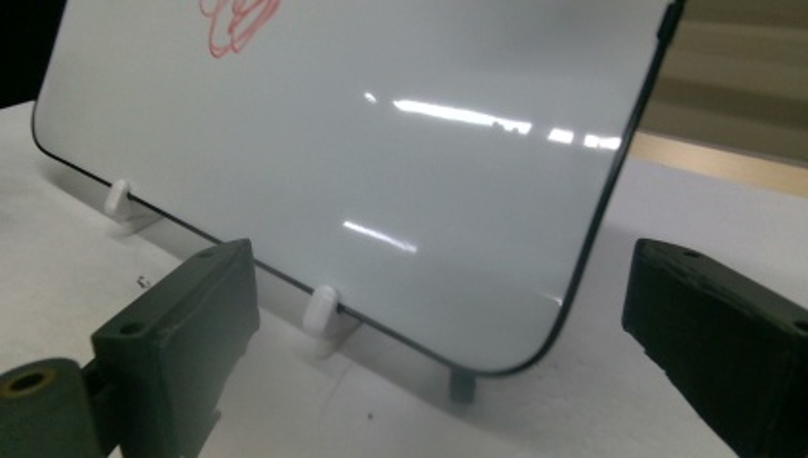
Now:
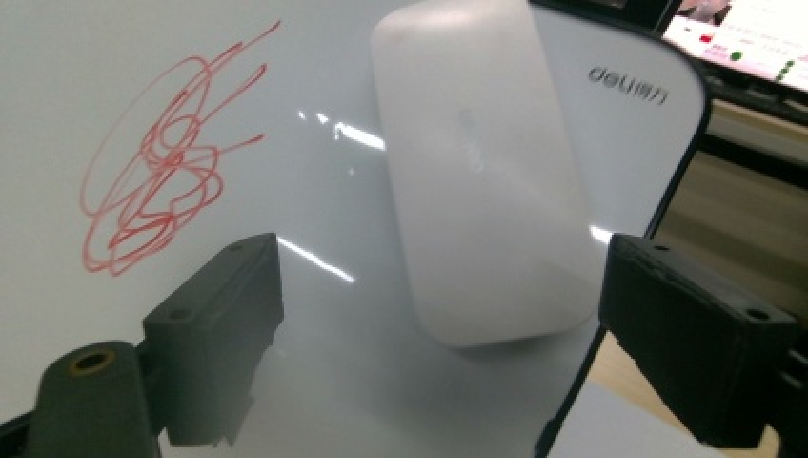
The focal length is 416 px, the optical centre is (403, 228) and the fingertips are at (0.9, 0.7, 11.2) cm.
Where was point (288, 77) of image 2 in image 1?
out of view
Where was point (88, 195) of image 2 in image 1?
[205, 0]
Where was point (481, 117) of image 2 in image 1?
out of view
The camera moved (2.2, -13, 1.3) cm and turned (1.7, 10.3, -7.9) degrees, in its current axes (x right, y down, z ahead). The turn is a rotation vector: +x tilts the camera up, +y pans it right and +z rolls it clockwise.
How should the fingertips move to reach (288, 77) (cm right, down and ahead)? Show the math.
In image 1: out of view, so can't triangulate
Depth ≈ 19.9 cm
Right of the camera = (x - centre x) × depth / focal length = (288 - 403) × 19.9 / 416 = -5.5 cm
Down from the camera = (y - centre y) × depth / focal length = (77 - 228) × 19.9 / 416 = -7.2 cm
From the fingertips = (right, down, depth) - fingertips = (-5.5, -7.2, 19.9) - (0.9, 0.7, 11.2) = (-6.4, -7.9, 8.7) cm
Between the fingers? no
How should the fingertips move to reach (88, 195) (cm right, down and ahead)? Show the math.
In image 1: (205, 0)
Lens distortion: small
Corrected for the turn = (205, 0) rotated by (-1.7, -10.3, 7.9) degrees = (146, -39)
Parallax in y = -39 - 195 = -234 px
Pixels from centre = -39 - 228 = -267 px
Depth = (focal length × move down - pixels from centre × move ahead) / parallax = (416 × (-13) - (-267) × 1.3) / (-234) = (-5408 - (-347.1)) / (-234) = -5060.9 / (-234) = 21.6 cm
Right of the camera = (x - centre x) × depth / focal length = (88 - 403) × 21.6 / 416 = -16.4 cm
Down from the camera = (y - centre y) × depth / focal length = (195 - 228) × 21.6 / 416 = -1.7 cm
From the fingertips = (right, down, depth) - fingertips = (-16.4, -1.7, 21.6) - (0.9, 0.7, 11.2) = (-17.3, -2.4, 10.4) cm
Between the fingers? no
